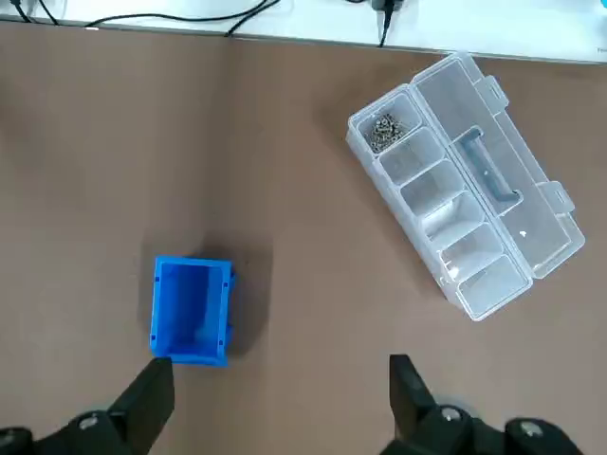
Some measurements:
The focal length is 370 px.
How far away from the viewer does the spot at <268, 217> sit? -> 62.6 cm
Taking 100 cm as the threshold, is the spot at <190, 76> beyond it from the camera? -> no
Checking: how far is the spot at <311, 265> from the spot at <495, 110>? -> 38.0 cm
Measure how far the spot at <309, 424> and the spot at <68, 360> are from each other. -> 42.8 cm
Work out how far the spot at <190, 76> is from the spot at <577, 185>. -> 69.2 cm
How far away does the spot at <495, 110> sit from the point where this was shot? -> 56.2 cm
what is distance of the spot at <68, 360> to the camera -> 62.5 cm
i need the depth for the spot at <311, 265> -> 62.7 cm
